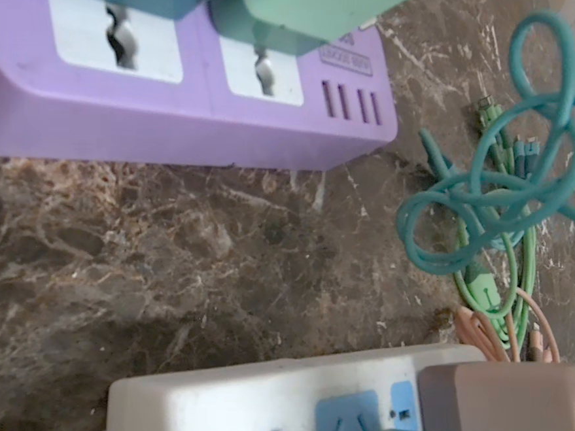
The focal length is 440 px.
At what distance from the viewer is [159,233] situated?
0.436ft

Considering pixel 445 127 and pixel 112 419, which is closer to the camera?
pixel 112 419

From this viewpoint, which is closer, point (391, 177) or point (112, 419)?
point (112, 419)

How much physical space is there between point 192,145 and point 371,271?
12.3 centimetres

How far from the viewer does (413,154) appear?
0.284m

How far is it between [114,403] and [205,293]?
1.95 inches

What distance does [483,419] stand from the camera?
15.7cm

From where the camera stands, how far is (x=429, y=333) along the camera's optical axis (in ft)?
0.840

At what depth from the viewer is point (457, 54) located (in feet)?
1.228

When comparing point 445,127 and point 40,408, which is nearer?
point 40,408

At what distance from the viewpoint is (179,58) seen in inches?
4.46

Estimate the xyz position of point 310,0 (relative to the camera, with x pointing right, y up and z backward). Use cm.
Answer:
(0.4, 4.8, -11.9)

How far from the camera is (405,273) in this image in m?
0.249

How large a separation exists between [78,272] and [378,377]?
10.2cm

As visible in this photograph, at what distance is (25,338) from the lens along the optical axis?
0.093m

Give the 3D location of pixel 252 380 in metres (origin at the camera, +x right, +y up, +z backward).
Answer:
(-0.009, -0.039, -0.109)

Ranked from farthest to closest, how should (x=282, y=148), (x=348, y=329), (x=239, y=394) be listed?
(x=348, y=329) > (x=282, y=148) > (x=239, y=394)

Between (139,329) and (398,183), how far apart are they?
0.180 meters

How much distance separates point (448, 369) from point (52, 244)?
0.137m

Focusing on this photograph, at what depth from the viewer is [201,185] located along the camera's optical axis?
0.151m

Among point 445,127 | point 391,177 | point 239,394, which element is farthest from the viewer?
point 445,127

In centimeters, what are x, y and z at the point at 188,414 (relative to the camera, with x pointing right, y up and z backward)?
(-2.1, -4.1, -9.1)

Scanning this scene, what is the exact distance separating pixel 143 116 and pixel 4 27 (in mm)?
35
